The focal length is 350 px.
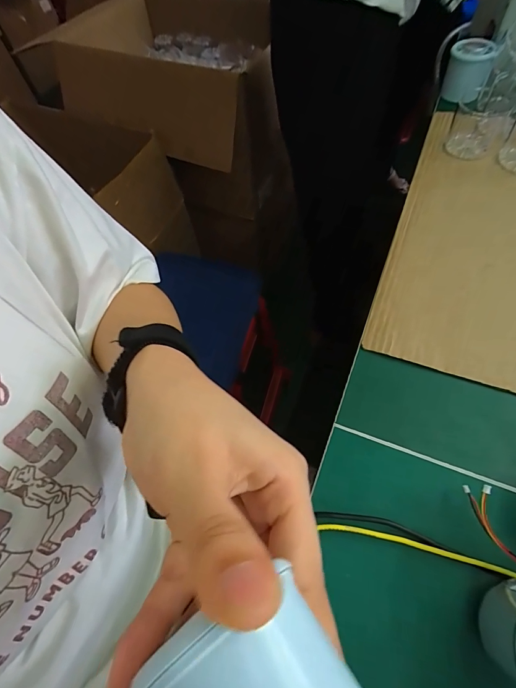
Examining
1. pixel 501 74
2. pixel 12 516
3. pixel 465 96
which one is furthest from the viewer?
pixel 465 96

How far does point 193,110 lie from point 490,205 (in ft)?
2.102

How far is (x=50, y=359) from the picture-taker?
0.228 m

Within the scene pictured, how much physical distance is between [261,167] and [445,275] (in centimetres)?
62.3

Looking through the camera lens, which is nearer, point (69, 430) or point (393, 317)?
point (69, 430)

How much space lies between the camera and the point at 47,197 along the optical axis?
21.9 centimetres

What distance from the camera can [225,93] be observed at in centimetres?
70.2

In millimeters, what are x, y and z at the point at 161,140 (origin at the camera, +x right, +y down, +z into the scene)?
(-216, -457, 784)

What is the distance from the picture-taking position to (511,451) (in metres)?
0.263

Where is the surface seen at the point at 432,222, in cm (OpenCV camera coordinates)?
(19.6, -13.6, 38.9)

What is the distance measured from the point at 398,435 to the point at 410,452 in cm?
1.5

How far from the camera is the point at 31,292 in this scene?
22.0 centimetres

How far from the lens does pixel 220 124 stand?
751mm

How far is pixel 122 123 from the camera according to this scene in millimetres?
793

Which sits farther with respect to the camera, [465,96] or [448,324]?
[465,96]

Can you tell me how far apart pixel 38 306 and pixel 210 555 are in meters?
0.200

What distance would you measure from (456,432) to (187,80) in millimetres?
821

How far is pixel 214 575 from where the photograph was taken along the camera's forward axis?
3.61 inches

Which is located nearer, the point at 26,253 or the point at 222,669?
the point at 222,669

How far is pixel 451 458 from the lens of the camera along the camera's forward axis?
0.264m

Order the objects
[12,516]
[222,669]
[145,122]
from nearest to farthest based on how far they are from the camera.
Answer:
[222,669], [12,516], [145,122]

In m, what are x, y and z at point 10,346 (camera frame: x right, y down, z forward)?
(-0.142, 0.002, 0.200)

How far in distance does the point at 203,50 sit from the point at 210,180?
34.8cm
